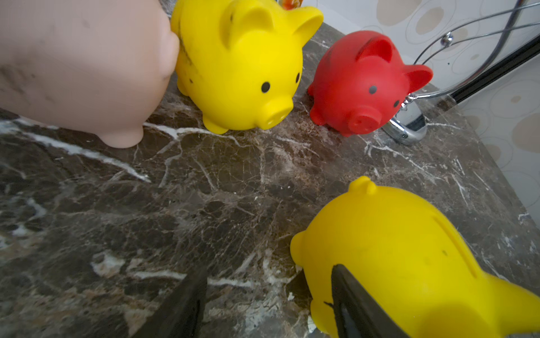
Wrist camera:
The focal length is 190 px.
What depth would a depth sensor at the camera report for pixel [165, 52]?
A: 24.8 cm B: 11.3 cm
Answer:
B: 11.3 cm
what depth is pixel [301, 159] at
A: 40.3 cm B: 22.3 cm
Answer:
B: 22.3 cm
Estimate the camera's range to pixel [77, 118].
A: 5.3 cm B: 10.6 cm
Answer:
B: 10.6 cm
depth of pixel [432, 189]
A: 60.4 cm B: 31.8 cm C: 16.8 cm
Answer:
B: 31.8 cm
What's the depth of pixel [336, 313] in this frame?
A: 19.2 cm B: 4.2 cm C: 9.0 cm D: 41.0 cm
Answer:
C: 9.0 cm
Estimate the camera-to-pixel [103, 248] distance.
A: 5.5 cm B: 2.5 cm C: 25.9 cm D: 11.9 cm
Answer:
D: 11.9 cm
